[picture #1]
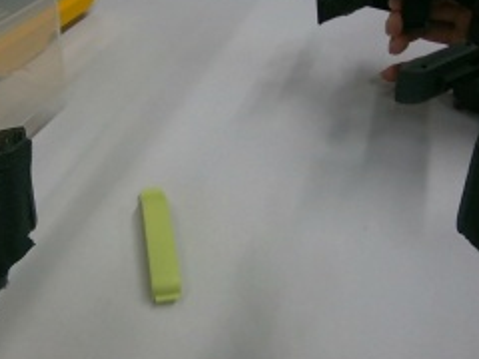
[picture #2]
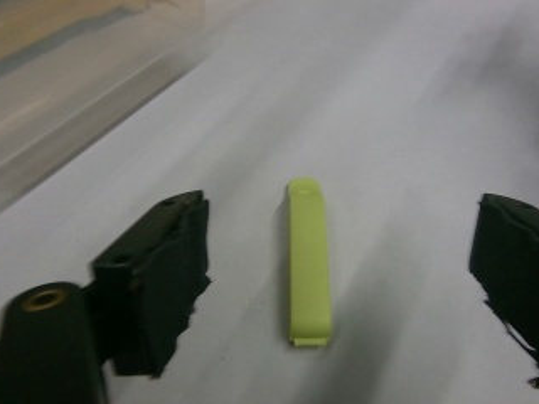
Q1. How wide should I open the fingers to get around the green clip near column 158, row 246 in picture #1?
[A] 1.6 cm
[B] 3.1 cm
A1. [A]

